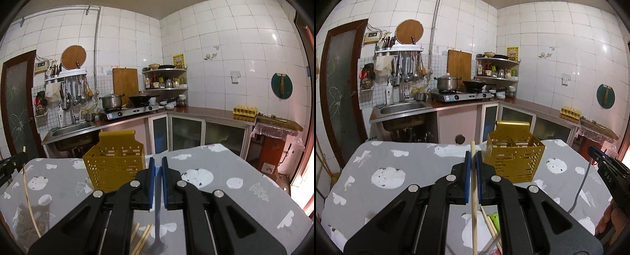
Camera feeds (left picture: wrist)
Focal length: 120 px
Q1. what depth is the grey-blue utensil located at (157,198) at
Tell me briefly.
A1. 106 mm, roughly.

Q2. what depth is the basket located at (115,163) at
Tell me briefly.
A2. 254 mm, roughly.

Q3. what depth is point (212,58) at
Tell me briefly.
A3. 1436 mm, roughly.

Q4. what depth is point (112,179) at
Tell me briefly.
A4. 267 mm, roughly.

